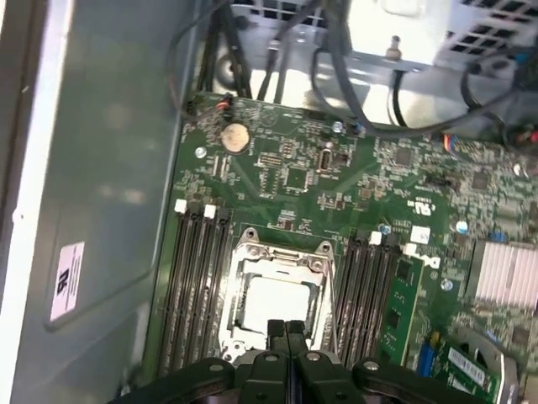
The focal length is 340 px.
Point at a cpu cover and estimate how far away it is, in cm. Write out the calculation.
Pixel: (282, 249)
Edges: (225, 294), (334, 293)
Size in pixels = √((334 − 225)² + (294 − 293)²) = 109 px
True size ≈ 8.0 cm
Depth = focal length × true size / size in pixels = 340 × 8.0 / 109 = 25.0 cm
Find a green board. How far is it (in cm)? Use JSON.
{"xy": [294, 177], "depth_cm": 24.3}
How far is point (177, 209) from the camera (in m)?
0.226
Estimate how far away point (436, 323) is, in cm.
24.4
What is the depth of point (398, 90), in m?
0.244
